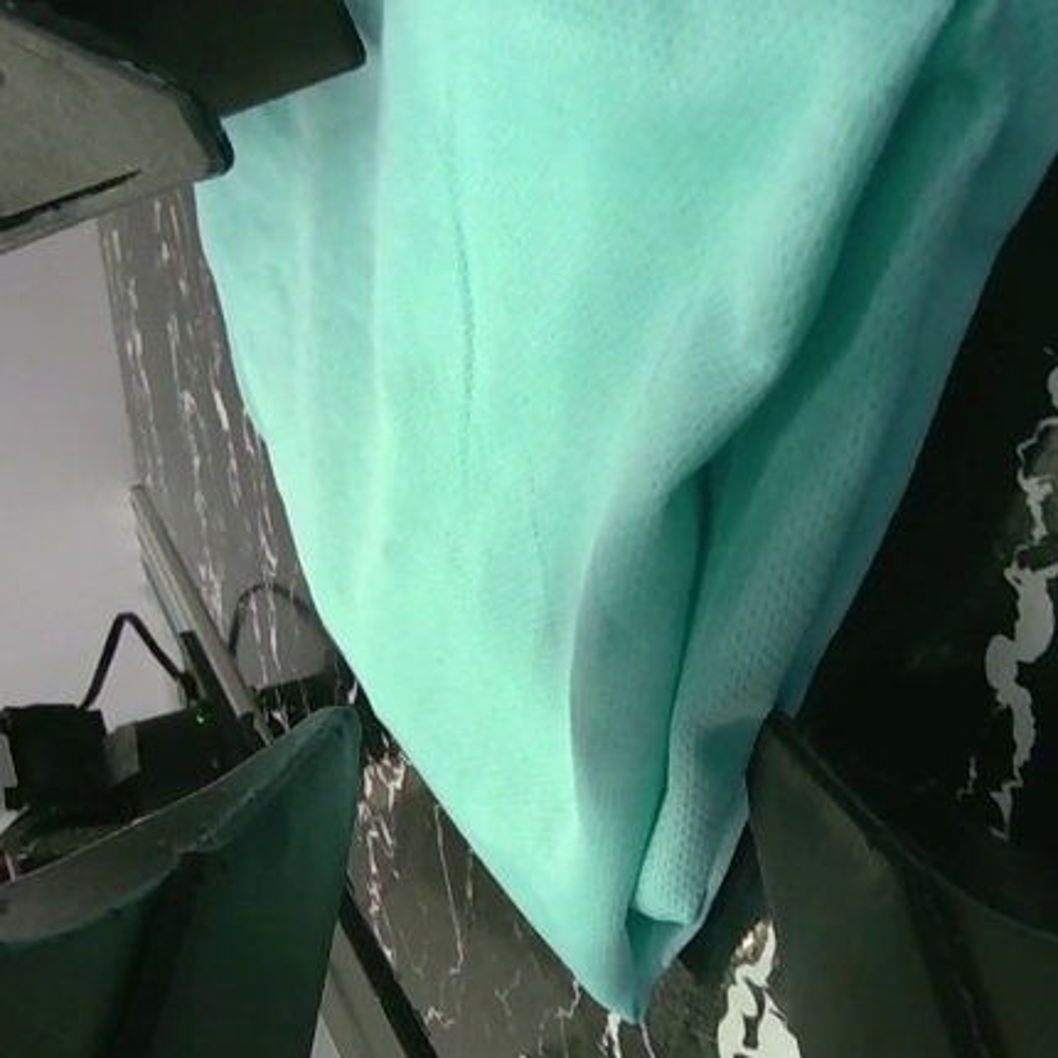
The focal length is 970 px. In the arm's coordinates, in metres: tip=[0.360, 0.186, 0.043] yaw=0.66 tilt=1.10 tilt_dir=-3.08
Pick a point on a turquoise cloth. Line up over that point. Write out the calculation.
Turquoise cloth: at (604, 284)
Going straight down, the gripper lands at: (562, 723)
Gap right in the image ≈ 0.004 m
Gap up in the image ≈ 0.065 m
Image right, in the arm's axes = (cos(yaw), sin(yaw)) = (cos(0.66), sin(0.66)) = (0.790, 0.613)
Image up, in the arm's axes = (-sin(yaw), cos(yaw)) = (-0.613, 0.790)
Move = gap right × image right + gap up × image up = 0.004 × (0.790, 0.613) + 0.065 × (-0.613, 0.790) = (-0.037, 0.054) m
Goal = tip + move = (0.360, 0.186) + (-0.037, 0.054) = (0.323, 0.240) m
Length of the move = √((-0.037)² + 0.054²) = 0.065 m
Lined up to begin with (within 0.02 m)? 0.065 ≥ 0.02, so no
